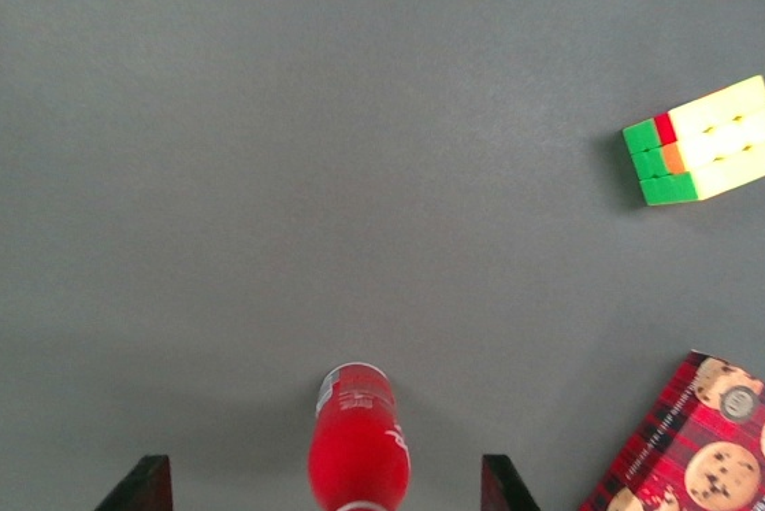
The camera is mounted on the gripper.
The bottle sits 9.8 cm from the gripper's fingertips.
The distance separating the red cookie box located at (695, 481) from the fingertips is 31.2 cm.
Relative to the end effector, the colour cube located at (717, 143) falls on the right.
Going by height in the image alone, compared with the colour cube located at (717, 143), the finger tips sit lower.
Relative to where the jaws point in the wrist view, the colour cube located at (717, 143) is 11.5 cm up.
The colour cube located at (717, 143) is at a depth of 30.4 cm.
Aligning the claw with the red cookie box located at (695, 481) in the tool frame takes 23.5 cm right and 10.1 cm down.
